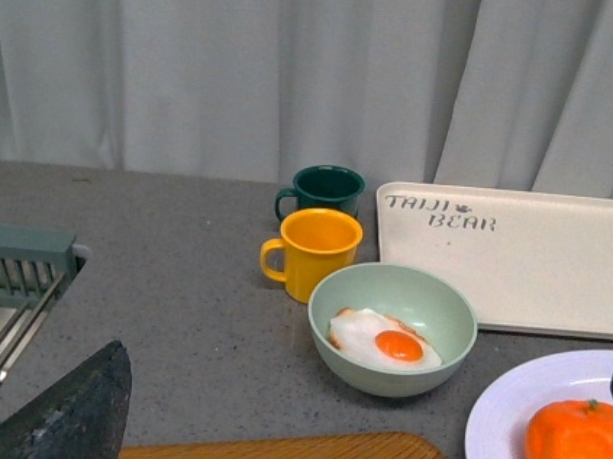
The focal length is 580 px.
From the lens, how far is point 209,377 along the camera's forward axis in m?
0.46

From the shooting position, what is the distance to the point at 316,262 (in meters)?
0.52

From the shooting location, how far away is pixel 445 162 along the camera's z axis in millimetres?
725

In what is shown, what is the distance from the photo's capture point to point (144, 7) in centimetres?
66.7

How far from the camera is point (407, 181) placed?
2.449 ft

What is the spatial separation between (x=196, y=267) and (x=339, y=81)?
27.9cm

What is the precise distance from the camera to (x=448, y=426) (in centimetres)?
43.2

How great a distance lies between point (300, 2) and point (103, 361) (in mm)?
630

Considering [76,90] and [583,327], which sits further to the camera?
[76,90]

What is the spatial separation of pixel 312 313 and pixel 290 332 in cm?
6.9

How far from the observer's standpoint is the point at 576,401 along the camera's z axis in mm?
396

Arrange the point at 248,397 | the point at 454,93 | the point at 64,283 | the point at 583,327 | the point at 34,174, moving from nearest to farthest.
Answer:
the point at 248,397
the point at 583,327
the point at 64,283
the point at 454,93
the point at 34,174

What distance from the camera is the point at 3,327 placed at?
1.975 ft

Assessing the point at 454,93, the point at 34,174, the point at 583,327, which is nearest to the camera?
the point at 583,327

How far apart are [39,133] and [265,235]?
0.35 metres

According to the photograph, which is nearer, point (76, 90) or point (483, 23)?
point (483, 23)

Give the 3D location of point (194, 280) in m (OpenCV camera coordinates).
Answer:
(-0.112, 0.051, 0.580)

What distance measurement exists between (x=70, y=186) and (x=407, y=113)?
436 millimetres

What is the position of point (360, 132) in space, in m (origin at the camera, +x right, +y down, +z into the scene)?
(0.067, -0.120, 0.723)

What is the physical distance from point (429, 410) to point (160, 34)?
511mm

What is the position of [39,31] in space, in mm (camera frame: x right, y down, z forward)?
(-313, -232, 689)

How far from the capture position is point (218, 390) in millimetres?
450

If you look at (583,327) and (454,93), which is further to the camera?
(454,93)
